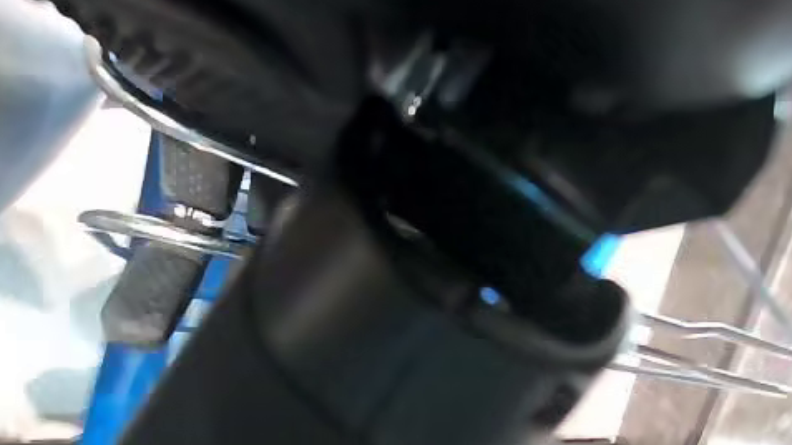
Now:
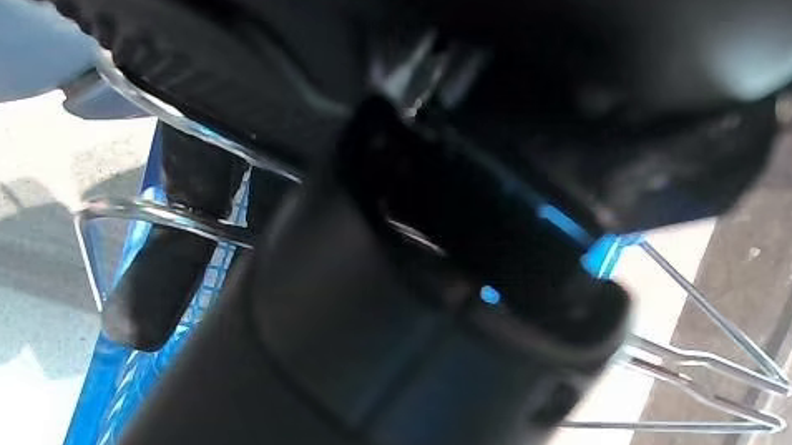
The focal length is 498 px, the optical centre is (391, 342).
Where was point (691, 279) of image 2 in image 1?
hidden
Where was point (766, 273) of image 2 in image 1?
[755, 198]
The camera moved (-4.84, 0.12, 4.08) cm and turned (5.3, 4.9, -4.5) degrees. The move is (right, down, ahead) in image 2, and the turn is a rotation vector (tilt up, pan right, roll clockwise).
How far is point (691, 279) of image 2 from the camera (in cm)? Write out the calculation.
In image 1: hidden, so can't triangulate
Depth by eye: about 59.6 cm
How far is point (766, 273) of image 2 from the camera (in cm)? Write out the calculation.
In image 1: (755, 198)
Lens distortion: small
Corrected for the turn = (755, 198) rotated by (-5.3, -4.9, 4.5) degrees = (695, 278)
Shift in x = 695 - 766 = -71 px
Pixels from centre = 695 - 391 = 304 px
Depth = (focal length * move right - pixels from centre * move ahead) / shift = (498 * (-4.84) - 304 * 4.08) / (-71) = (-2410.32 - 1240.32) / (-71) = -3650.64 / (-71) = 51.4 cm
